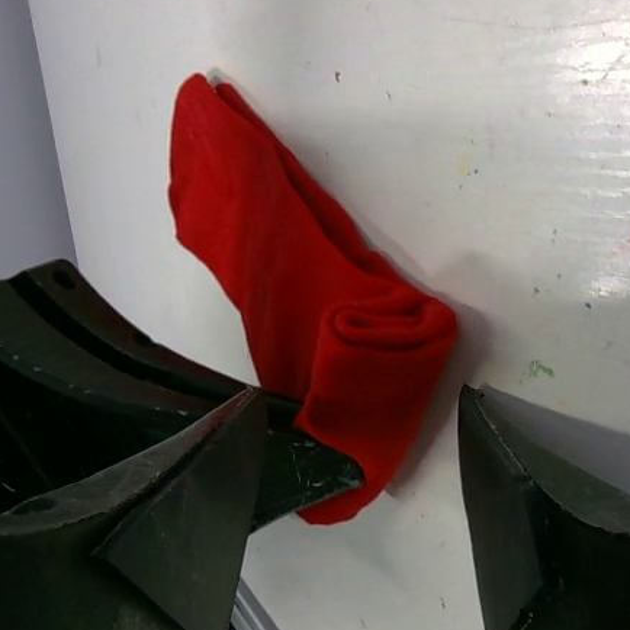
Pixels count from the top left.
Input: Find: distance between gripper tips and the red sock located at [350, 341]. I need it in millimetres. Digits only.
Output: 18
